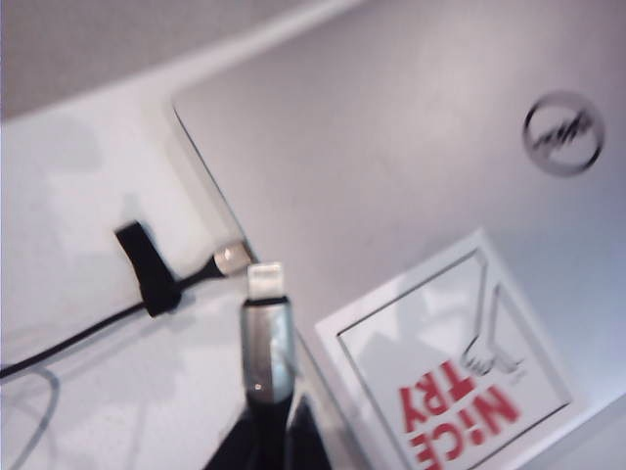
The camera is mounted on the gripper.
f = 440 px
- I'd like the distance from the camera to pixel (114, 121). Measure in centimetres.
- Roughly 23.6 centimetres.
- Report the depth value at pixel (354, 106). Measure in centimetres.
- Roughly 22.2 centimetres.
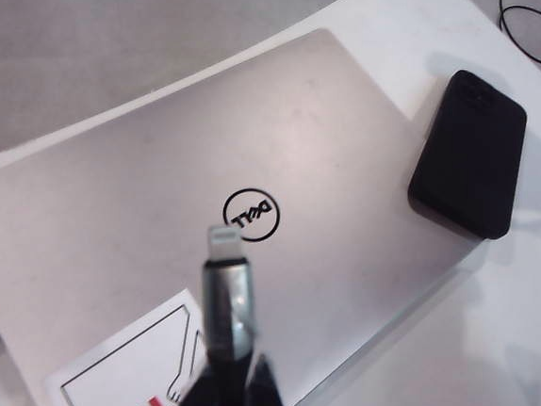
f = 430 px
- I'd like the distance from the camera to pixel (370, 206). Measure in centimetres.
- Roughly 31.9 centimetres.
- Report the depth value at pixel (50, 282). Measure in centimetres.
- Roughly 26.0 centimetres.
